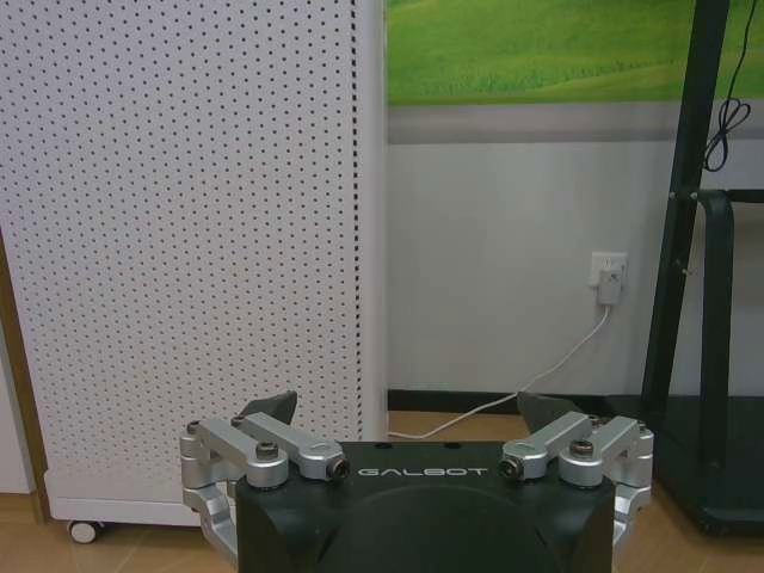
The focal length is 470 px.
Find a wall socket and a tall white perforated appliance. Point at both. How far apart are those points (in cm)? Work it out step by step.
Wall socket: at (603, 262), depth: about 111.1 cm
Tall white perforated appliance: at (192, 158), depth: about 61.4 cm
Difference across the image: about 77.9 cm
Depth difference = 111.1 - 61.4 = 49.7 cm
Distance = sqrt(difference across the image^2 + depth difference^2) = sqrt(77.9^2 + 49.7^2) = 92.4 cm
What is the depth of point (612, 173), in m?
1.067
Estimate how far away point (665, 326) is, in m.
1.007
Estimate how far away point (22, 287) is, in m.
0.679
